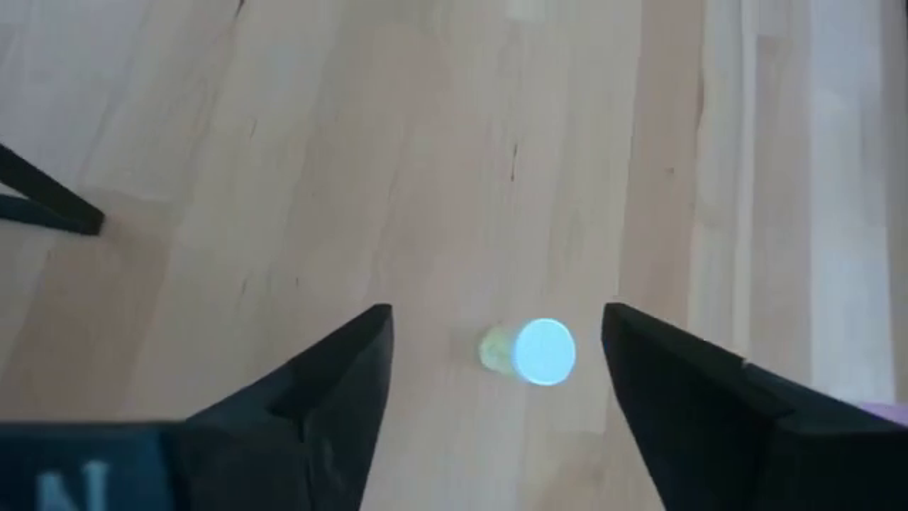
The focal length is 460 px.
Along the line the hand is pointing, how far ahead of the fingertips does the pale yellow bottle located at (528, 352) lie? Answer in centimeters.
Looks like 6.1 cm.

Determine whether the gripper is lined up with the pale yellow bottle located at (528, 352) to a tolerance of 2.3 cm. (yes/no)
no

